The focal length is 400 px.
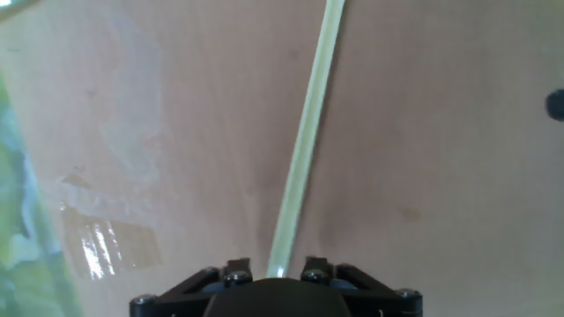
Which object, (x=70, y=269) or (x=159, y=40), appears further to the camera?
(x=70, y=269)

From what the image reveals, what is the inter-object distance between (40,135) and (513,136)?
308 millimetres

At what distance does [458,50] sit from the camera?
0.25 meters

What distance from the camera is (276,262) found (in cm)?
27.7

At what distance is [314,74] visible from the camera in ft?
0.83

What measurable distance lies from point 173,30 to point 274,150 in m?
0.10

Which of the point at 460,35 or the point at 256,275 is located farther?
the point at 256,275

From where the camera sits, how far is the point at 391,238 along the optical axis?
10.83 inches

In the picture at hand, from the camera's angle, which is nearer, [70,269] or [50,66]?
[50,66]

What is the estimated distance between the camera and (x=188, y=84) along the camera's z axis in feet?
0.83

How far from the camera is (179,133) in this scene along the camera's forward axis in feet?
0.85

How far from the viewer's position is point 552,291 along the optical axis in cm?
28.5

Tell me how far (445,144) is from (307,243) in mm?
113

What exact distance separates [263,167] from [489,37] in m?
0.17

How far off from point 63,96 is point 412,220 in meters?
0.24

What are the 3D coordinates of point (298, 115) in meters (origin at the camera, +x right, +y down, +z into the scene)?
(0.009, -0.025, 0.258)

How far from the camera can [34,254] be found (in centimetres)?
27.7

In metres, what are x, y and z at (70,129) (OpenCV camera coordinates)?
(-0.138, -0.017, 0.258)

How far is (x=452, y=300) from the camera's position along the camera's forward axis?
28.5 centimetres

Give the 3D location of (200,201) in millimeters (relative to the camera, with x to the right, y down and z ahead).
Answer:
(-57, 31, 267)

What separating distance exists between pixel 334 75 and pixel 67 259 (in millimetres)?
220
